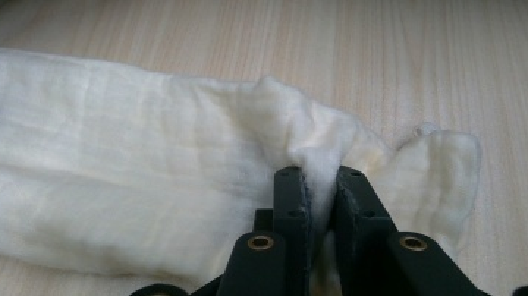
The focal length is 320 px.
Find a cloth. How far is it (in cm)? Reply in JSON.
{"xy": [132, 154], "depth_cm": 10.4}
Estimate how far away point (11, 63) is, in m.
0.11
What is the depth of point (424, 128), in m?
0.13
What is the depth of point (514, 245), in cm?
11.6
